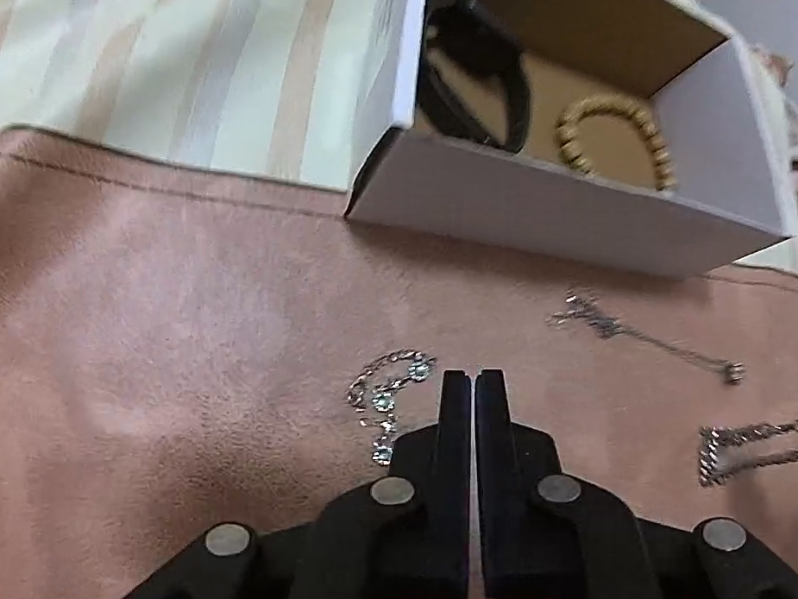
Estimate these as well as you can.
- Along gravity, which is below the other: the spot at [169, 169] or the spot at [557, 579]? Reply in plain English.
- The one that's lower is the spot at [169, 169].
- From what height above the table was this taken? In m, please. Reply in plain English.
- The camera is 0.183 m above the table.
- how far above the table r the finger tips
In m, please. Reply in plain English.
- The fingertips are 0.061 m off the table.
